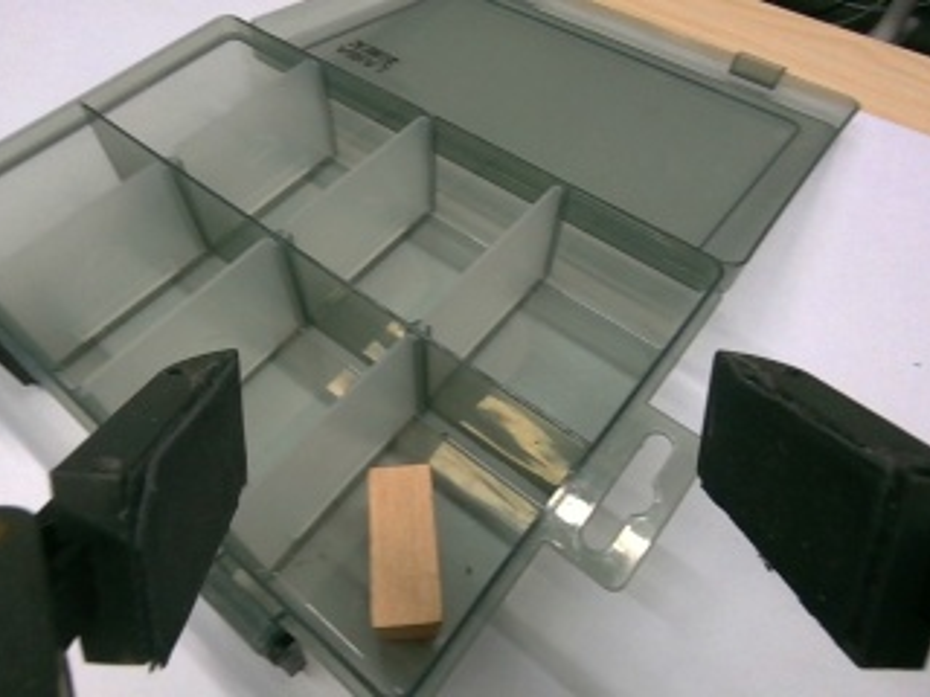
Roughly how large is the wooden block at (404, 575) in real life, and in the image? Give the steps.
Actual span ~ 3.7 cm
Edges: (402, 465), (406, 637)
Span in pixels = sqrt((406 - 402)**2 + (637 - 465)**2) = 172 px
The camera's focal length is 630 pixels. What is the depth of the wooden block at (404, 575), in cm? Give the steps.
Depth = focal length * actual span / span in pixels = 630 * 3.7 / 172 = 13.6 cm
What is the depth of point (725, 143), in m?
0.238
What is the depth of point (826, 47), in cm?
30.7
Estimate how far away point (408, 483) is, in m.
0.146
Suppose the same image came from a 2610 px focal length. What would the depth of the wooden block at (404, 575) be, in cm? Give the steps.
Depth = focal length * actual span / span in pixels = 2610 * 3.7 / 172 = 56.1 cm
